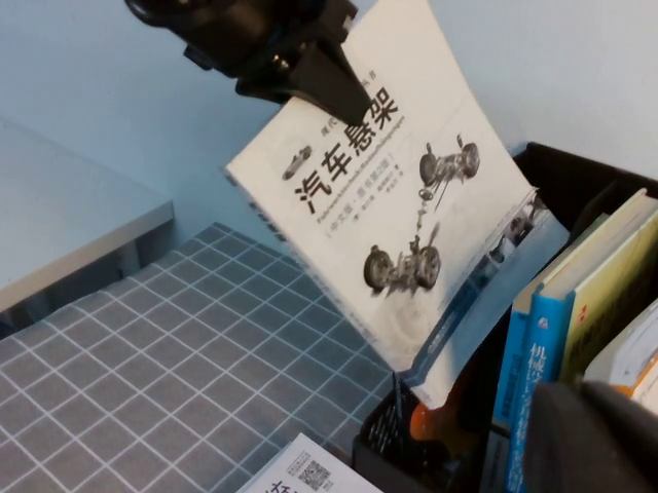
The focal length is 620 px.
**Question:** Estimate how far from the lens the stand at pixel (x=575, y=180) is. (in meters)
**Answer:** 0.544 m

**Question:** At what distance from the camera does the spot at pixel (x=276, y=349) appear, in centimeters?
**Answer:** 68.3 cm

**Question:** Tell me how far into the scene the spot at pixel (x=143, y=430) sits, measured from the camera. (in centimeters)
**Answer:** 59.5 cm

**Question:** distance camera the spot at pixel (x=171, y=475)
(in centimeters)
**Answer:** 56.2 cm

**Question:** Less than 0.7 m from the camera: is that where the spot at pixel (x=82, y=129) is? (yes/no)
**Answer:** no

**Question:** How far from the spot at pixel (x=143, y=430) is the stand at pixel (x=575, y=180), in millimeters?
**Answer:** 455 mm

